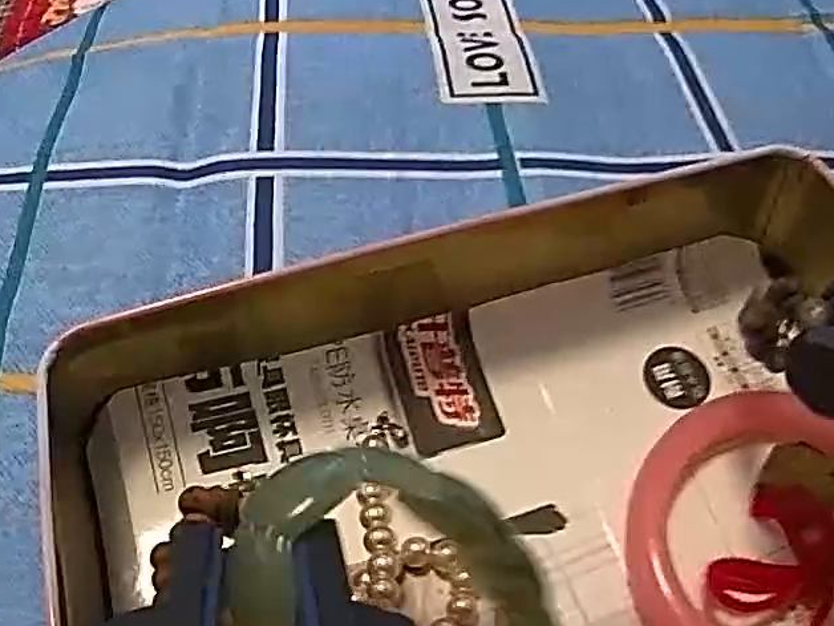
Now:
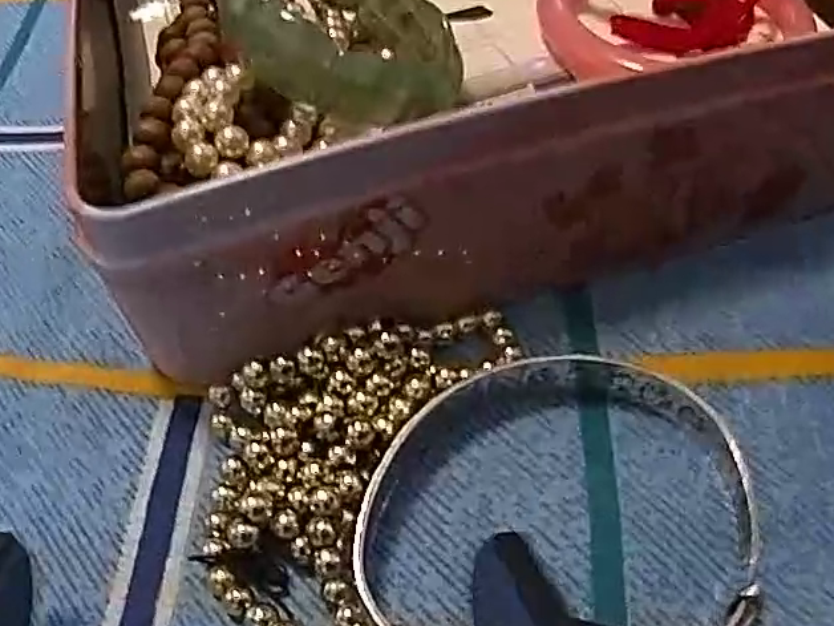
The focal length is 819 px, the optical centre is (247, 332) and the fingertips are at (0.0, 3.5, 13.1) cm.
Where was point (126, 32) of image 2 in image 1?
[106, 501]
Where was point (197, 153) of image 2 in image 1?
out of view
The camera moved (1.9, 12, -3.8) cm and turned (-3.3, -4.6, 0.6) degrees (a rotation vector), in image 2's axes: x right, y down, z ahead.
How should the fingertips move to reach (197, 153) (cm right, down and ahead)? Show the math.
Same point in image 1: out of view, so can't triangulate
Depth by eye ≈ 15.7 cm
Right of the camera = (x - centre x) × depth / focal length = (197 - 247) × 15.7 / 819 = -1.0 cm
Down from the camera = (y - centre y) × depth / focal length = (153 - 332) × 15.7 / 819 = -3.4 cm
Offset = (right, down, depth) - fingertips = (-1.0, -3.4, 15.7) - (0.0, 3.5, 13.1) = (-1.0, -6.9, 2.6) cm
If I closed now, would that point be between the fingertips? no
